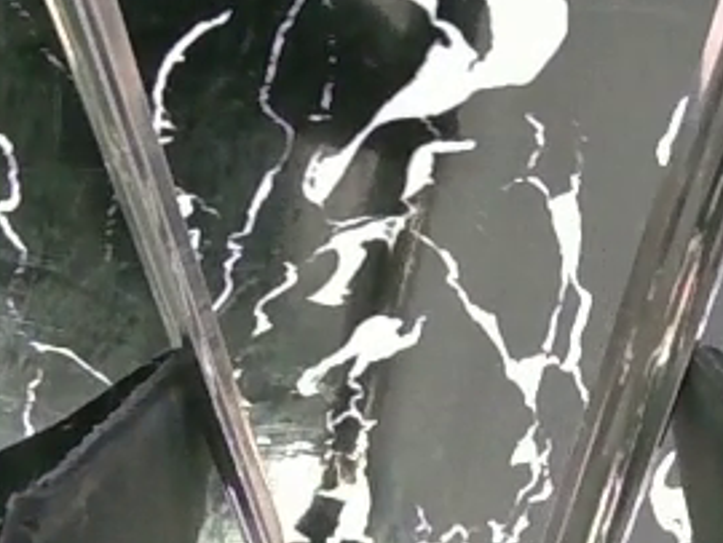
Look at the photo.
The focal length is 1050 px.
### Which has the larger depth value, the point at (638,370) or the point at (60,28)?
The point at (638,370).

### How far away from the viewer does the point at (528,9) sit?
6.2 in.

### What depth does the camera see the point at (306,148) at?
6.2 in.

